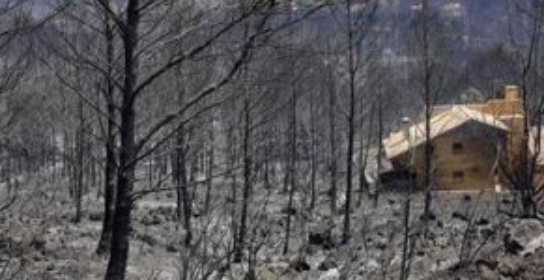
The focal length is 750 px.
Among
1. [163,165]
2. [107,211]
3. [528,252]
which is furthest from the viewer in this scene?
[163,165]

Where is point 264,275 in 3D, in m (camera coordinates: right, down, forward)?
(-0.11, 1.85, 10.41)

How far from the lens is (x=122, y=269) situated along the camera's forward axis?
960cm

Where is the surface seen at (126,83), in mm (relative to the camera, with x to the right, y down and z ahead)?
(-1818, -711, 9286)

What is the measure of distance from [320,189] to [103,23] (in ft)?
89.8

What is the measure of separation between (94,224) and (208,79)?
526cm

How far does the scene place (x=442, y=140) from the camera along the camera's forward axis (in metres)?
33.6

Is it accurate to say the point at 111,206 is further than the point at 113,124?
Yes

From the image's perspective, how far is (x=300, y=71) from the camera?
20510mm

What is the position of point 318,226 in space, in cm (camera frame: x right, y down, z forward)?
(122, 229, 2006)

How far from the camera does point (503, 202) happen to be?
49.4 ft

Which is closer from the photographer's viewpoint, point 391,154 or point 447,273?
point 447,273

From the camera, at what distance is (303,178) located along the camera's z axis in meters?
41.0

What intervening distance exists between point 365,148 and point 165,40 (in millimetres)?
30568

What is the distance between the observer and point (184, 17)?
10564 millimetres

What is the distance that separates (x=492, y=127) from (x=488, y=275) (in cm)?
2678

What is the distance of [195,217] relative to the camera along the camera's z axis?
64.3 feet

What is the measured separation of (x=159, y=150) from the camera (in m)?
9.70

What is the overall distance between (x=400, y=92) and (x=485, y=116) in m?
14.8

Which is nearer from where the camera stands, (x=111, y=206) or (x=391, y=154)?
(x=111, y=206)

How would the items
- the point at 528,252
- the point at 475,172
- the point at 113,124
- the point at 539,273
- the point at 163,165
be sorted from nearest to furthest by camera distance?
the point at 539,273
the point at 528,252
the point at 113,124
the point at 475,172
the point at 163,165

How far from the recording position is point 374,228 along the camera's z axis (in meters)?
17.9

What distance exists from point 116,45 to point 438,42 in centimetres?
1172
